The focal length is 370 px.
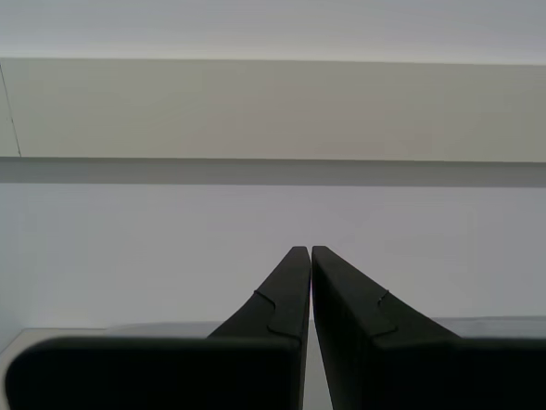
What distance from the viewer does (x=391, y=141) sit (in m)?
0.451

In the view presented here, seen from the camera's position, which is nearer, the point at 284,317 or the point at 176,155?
the point at 284,317

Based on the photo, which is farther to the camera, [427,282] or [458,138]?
[427,282]

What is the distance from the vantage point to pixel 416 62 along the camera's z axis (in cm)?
41.9

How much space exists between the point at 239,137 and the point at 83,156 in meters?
0.197

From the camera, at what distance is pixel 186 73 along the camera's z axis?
0.420 metres

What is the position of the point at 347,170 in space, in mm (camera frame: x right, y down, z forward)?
(104, -49, 513)

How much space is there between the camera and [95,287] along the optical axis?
572 mm

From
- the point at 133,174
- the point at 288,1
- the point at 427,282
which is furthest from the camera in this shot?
the point at 427,282

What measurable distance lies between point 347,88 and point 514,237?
1.185 ft

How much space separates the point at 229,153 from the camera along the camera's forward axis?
1.484ft

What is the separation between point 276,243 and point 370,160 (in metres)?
0.182

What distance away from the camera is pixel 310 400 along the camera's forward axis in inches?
18.15

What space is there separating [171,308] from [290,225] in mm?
238

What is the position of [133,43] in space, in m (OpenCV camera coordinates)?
(-0.166, -0.193, 0.430)

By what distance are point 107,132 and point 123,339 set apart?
0.459 metres

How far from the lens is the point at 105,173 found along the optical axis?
20.05 inches

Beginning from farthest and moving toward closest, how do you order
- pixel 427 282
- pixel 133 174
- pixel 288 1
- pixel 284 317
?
pixel 427 282
pixel 133 174
pixel 288 1
pixel 284 317

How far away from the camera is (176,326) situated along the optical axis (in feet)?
1.952

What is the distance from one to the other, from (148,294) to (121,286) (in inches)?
1.71

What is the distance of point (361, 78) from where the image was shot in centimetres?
42.4

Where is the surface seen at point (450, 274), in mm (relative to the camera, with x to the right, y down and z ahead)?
(281, 109, 574)

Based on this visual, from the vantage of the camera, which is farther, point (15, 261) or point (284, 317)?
point (15, 261)
